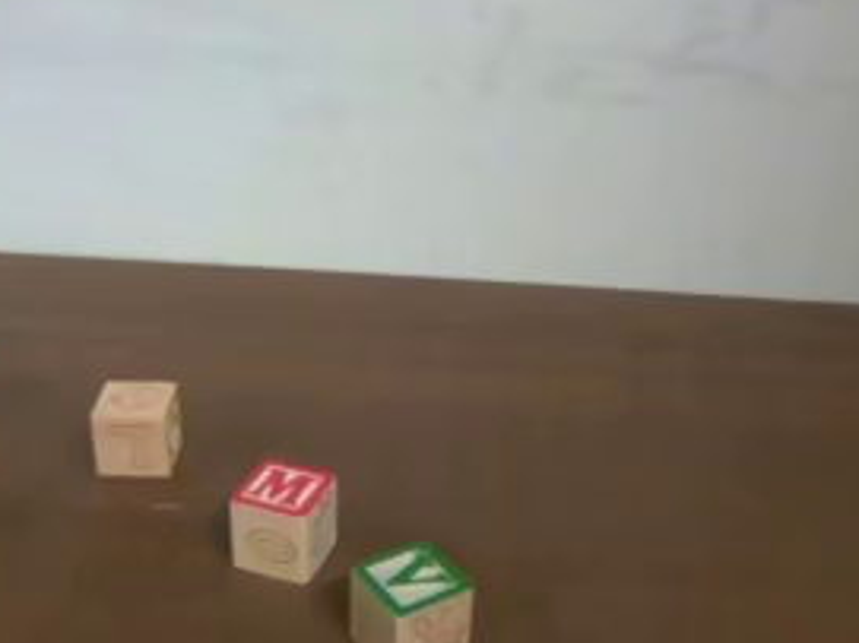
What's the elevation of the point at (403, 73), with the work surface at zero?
5 in

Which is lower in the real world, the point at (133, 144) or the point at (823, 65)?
the point at (133, 144)

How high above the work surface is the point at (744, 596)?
0 in

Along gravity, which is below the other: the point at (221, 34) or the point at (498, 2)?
the point at (221, 34)

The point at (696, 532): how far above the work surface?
0 in

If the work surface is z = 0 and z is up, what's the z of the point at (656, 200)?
2 in

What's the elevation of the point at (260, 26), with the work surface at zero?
6 in

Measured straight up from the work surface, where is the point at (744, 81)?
5 in

